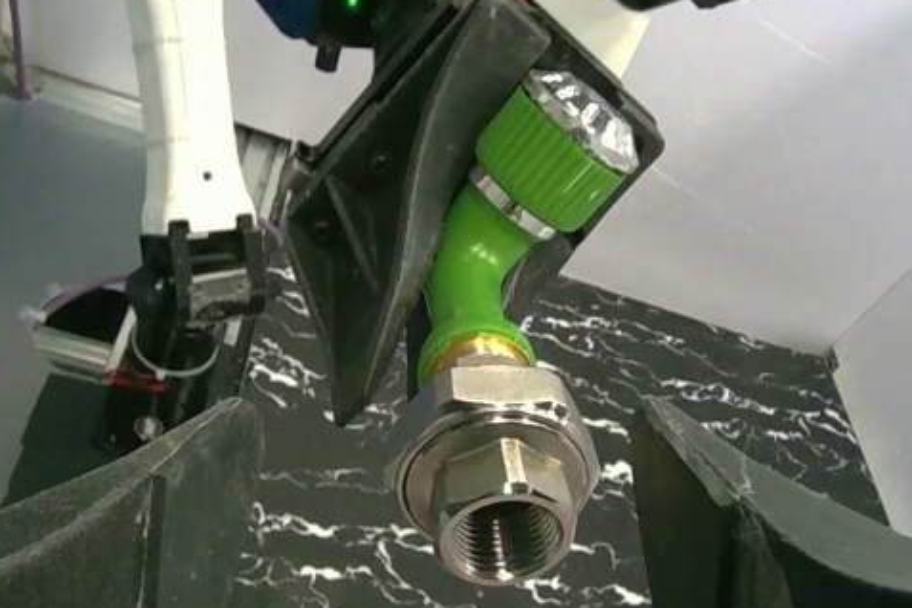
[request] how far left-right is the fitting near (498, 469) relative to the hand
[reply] right 0.4 inches
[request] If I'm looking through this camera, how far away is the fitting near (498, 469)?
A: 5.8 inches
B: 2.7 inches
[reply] A
